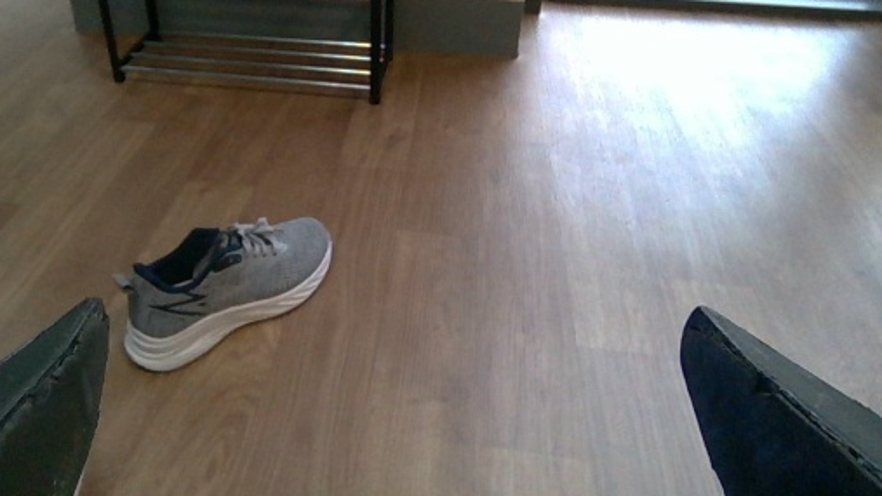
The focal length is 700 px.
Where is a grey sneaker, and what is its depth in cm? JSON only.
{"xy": [240, 274], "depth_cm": 71.7}
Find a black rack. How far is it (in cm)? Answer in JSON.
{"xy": [240, 60], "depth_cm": 138.9}
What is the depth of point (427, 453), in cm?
64.6
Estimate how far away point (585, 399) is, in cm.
69.1
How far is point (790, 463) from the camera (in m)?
0.078
